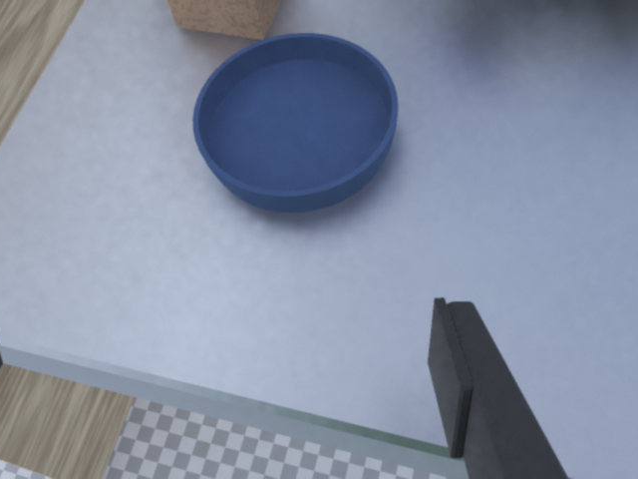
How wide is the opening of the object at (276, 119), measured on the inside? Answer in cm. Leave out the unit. 5.7
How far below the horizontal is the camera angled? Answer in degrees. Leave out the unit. 61
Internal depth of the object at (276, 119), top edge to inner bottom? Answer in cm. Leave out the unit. 0.9
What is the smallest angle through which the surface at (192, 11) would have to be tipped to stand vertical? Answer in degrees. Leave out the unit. 0
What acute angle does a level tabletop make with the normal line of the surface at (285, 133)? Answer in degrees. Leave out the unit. 90
